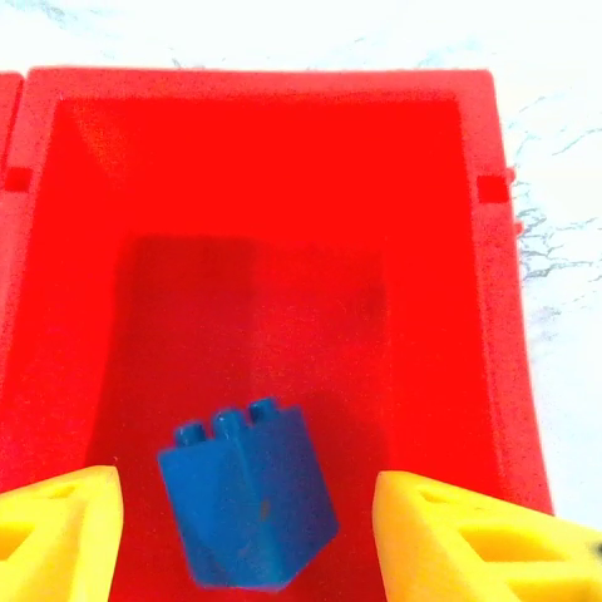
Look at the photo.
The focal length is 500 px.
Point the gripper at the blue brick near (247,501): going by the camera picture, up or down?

It has to go down to point at the blue brick near (247,501).

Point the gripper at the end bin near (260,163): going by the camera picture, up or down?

It has to go up to point at the end bin near (260,163).

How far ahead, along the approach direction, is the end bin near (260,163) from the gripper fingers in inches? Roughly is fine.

3 inches in the pointing direction.

